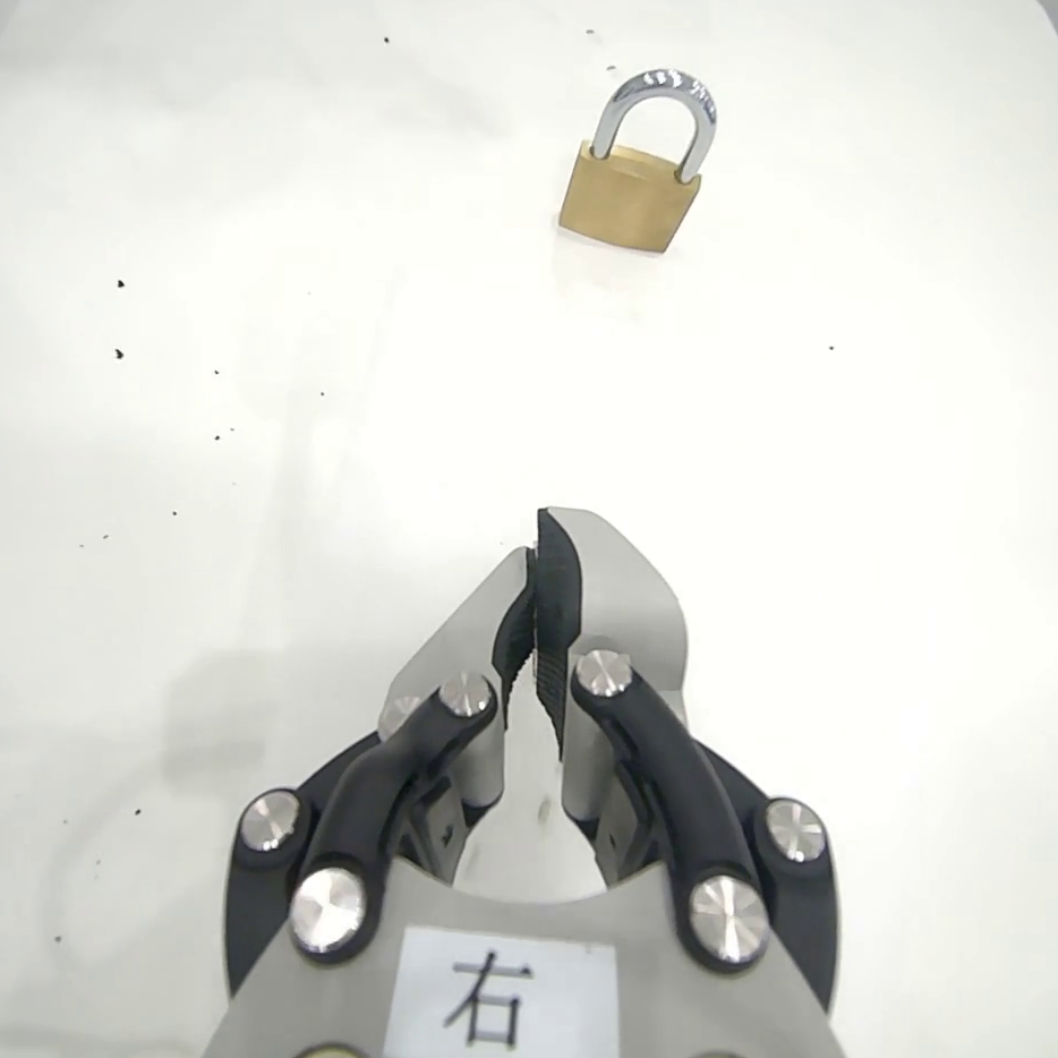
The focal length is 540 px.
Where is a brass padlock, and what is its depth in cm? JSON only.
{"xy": [624, 196], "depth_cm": 19.5}
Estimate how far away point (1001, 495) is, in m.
0.212
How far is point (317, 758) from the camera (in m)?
0.158
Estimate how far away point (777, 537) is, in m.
0.193
